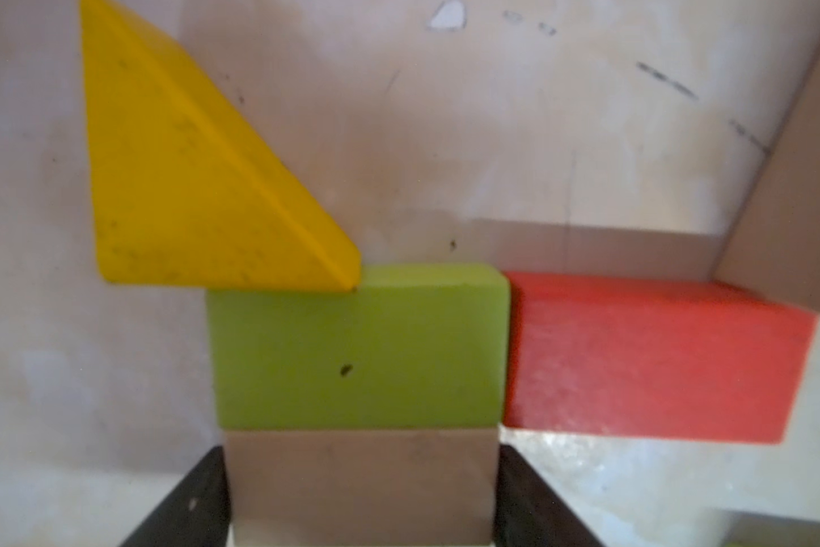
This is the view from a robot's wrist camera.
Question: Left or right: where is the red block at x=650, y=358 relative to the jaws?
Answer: right

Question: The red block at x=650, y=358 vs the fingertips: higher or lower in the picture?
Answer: Higher.

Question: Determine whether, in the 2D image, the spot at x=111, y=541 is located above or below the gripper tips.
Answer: Below.

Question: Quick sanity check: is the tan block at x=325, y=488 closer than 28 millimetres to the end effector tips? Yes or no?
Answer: Yes.

